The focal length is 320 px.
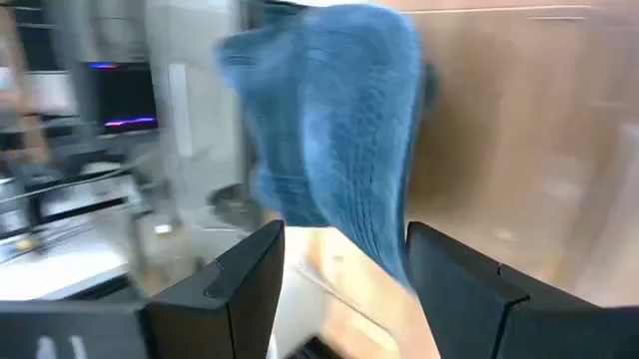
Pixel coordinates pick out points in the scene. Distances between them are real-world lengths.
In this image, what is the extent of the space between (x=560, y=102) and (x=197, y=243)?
2.900 meters

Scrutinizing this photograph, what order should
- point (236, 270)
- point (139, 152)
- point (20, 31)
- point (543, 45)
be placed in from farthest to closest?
point (139, 152)
point (20, 31)
point (543, 45)
point (236, 270)

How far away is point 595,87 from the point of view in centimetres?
14.9

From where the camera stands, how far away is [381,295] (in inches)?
10.81

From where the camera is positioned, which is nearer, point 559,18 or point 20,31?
point 559,18

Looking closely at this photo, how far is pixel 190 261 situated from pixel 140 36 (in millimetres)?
1958

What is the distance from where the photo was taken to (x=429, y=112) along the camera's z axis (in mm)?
208

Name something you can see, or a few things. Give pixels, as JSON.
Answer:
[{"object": "hat", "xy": [334, 131]}]

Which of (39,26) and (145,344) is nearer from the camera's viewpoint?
(145,344)

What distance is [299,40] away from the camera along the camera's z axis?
153 mm

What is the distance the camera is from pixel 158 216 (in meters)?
3.245

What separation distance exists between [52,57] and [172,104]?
89.2 centimetres

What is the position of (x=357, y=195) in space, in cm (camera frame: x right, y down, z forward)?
(1.5, 0.6, 13.5)

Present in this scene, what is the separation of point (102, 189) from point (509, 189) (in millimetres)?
4170

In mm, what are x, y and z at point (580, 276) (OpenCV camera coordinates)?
(139, 51, 171)

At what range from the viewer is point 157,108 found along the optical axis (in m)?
2.604

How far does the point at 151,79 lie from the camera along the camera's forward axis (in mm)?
2415

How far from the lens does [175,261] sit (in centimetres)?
320.5
